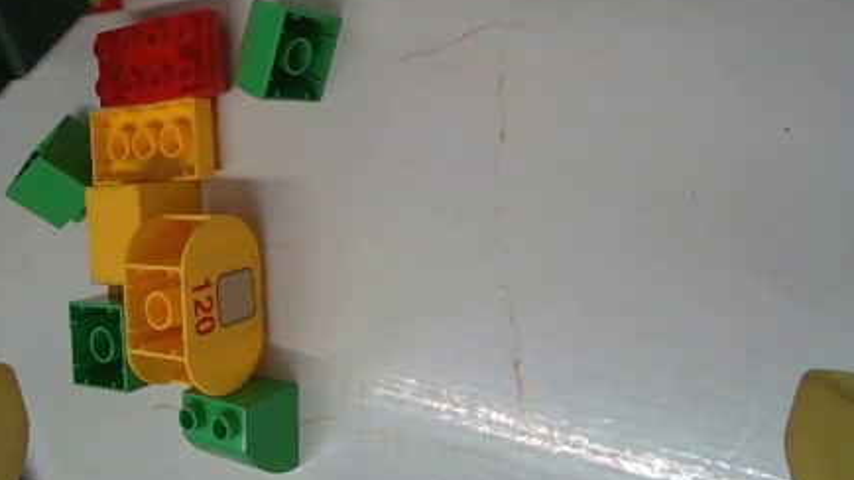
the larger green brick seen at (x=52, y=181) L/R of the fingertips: left
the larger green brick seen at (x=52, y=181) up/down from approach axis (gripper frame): 9.5cm down
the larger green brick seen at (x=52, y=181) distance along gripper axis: 21.1cm
